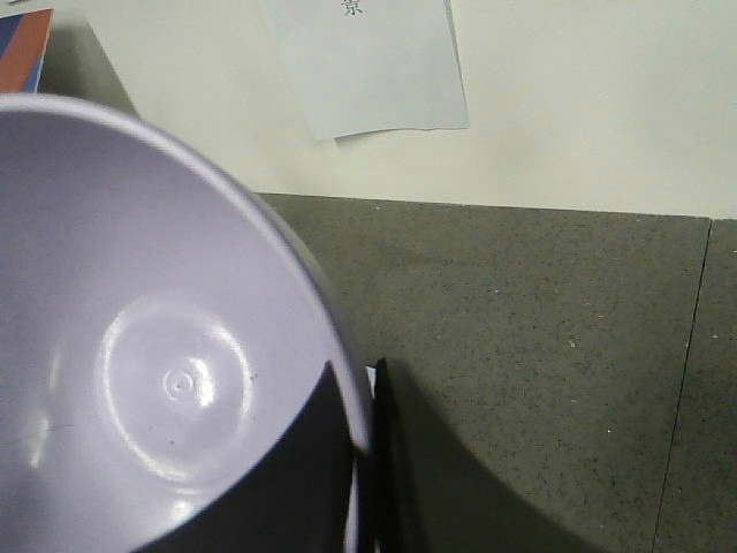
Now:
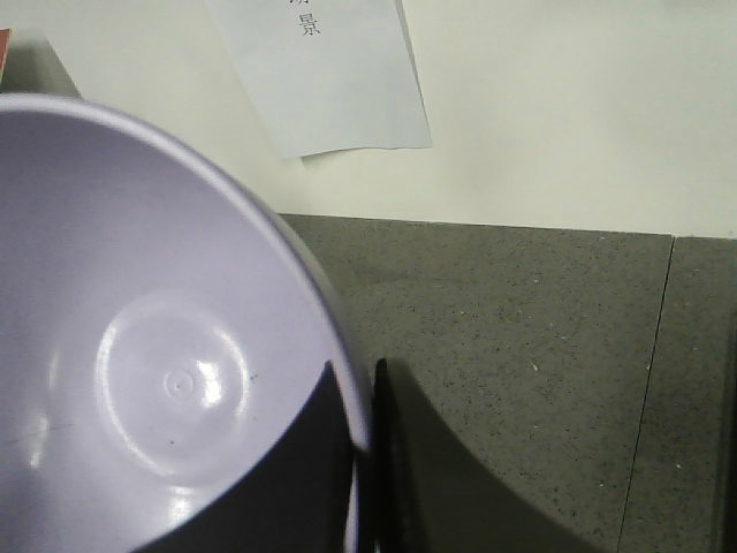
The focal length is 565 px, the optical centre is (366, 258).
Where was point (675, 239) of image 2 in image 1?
[712, 221]
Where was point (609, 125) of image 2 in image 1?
[651, 105]
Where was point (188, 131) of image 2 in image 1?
[223, 113]
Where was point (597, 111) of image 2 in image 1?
[639, 91]
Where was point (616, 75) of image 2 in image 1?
[660, 55]
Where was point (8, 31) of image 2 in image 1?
[50, 12]
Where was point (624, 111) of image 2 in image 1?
[667, 91]
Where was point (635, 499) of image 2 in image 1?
[674, 470]
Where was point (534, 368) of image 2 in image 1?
[572, 344]
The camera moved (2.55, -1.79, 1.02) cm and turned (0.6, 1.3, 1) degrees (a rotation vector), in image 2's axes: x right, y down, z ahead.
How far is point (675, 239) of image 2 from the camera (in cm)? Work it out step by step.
Match in image 1: (712, 221)
Lens distortion: small
With the camera's turn undone = (712, 221) rotated by (-0.6, -1.3, -1) degrees = (694, 222)
Disparity in x = 694 − 675 = 19 px
Pixels from centre = 694 − 366 = 328 px
Depth = (focal length × move right − pixels from centre × move ahead) ÷ disparity = (565 × 2.55 − 328 × 1.02) ÷ 19 = (1440.75 − 334.56) ÷ 19 = 1106.19 ÷ 19 = 58.2 cm
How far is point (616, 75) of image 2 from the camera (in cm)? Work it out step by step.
Match in image 1: (660, 55)
Lens distortion: small
With the camera's turn undone = (660, 55) rotated by (-0.6, -1.3, -1) degrees = (639, 59)
Disparity in x = 639 − 616 = 23 px
Pixels from centre = 639 − 366 = 273 px
Depth = (focal length × move right − pixels from centre × move ahead) ÷ disparity = (565 × 2.55 − 273 × 1.02) ÷ 23 = (1440.75 − 278.46) ÷ 23 = 1162.29 ÷ 23 = 50.5 cm
